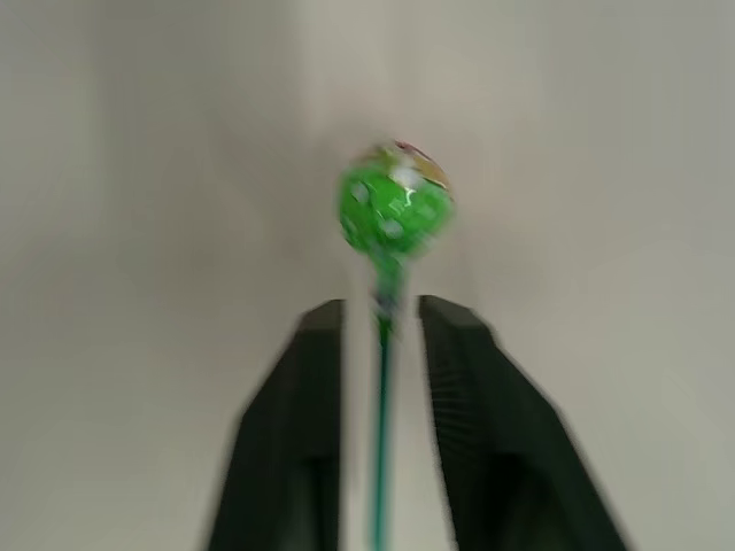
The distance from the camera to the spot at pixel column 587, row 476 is 6.4 centimeters.
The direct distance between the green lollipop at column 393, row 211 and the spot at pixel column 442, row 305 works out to 2.2 centimeters.
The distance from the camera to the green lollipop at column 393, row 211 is 9.2 centimeters.
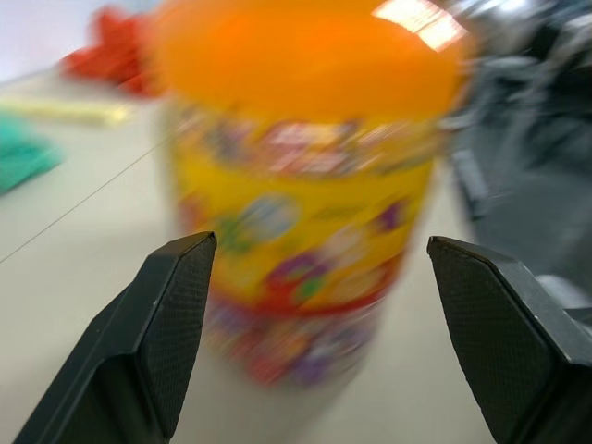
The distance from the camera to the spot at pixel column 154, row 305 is 6.3 centimeters.
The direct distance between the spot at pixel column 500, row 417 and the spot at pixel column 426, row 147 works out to 7.6 centimeters.
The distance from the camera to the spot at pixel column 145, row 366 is 5.8 centimeters.
